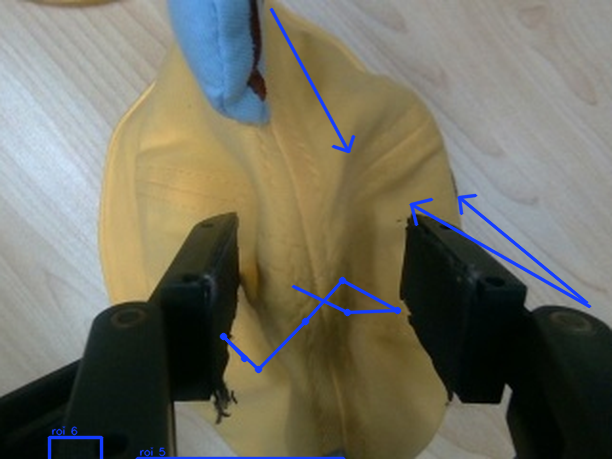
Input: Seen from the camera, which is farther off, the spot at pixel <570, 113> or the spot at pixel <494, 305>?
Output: spot at pixel <570, 113>
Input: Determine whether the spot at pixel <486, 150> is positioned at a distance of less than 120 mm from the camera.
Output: No
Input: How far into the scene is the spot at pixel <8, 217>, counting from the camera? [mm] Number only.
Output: 202
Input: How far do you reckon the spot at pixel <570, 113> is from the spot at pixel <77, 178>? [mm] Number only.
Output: 264
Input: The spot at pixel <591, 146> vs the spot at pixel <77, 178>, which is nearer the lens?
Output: spot at pixel <77, 178>
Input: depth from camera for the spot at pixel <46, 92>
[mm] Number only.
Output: 200
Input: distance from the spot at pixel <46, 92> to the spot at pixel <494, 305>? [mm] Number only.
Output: 221
